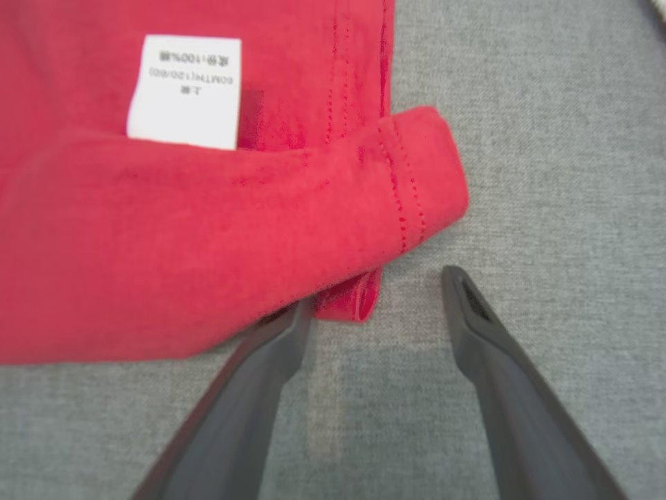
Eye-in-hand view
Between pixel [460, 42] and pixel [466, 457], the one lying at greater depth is pixel [460, 42].
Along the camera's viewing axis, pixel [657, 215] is 3.9 inches out.
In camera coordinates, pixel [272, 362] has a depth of 3.1 inches.
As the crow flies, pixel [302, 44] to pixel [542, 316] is 4.5 inches.
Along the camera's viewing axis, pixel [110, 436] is 3.9 inches out.
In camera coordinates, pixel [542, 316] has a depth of 3.8 inches.
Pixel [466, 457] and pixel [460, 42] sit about 5.3 inches from each other.
